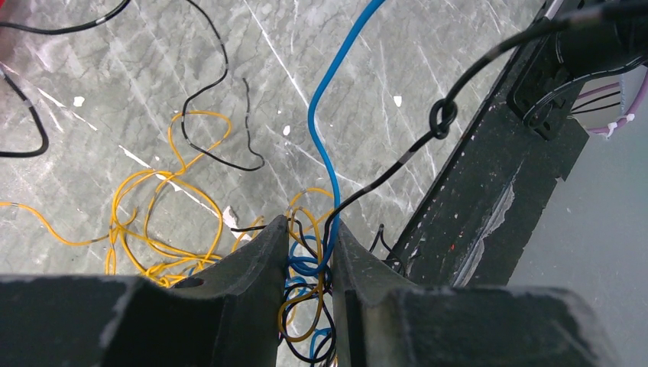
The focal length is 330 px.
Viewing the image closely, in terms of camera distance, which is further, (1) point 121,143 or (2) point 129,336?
(1) point 121,143

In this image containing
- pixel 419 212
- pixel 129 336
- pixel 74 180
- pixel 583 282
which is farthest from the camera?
pixel 583 282

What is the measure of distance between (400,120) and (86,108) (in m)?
0.242

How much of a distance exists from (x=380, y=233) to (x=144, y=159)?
19.3cm

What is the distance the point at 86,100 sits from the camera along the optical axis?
221 millimetres

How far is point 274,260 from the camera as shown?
10.5 cm

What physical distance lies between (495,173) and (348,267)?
0.290m

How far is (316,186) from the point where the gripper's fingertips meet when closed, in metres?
0.121

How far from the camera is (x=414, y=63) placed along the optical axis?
30.3cm

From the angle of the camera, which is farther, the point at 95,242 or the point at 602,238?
the point at 602,238

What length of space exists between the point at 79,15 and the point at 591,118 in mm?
494

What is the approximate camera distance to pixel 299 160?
0.266m

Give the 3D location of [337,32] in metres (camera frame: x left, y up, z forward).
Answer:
(-0.012, 0.131, 0.280)

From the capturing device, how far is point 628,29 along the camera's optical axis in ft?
0.955

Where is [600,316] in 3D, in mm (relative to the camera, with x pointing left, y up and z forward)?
(-309, -146, 363)

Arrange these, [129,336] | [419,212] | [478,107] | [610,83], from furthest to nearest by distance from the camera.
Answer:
[610,83] → [478,107] → [419,212] → [129,336]

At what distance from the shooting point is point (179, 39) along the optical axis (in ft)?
0.789

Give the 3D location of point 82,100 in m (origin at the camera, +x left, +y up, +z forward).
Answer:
(0.162, 0.057, 0.220)

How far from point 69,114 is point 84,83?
0.023 metres

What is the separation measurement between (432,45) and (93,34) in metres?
0.277

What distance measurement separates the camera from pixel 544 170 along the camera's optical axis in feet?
1.124

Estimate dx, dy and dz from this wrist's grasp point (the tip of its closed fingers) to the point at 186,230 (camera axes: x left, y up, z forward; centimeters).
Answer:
(9.2, -1.5, 8.8)

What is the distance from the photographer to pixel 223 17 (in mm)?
251

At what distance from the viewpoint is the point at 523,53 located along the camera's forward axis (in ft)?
1.129

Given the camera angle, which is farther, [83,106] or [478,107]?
[478,107]

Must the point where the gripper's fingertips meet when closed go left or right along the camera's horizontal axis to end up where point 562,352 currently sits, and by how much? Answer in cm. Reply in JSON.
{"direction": "right", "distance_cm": 2.8}

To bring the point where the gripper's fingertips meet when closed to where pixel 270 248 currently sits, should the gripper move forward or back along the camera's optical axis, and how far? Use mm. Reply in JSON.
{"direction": "back", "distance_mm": 45}
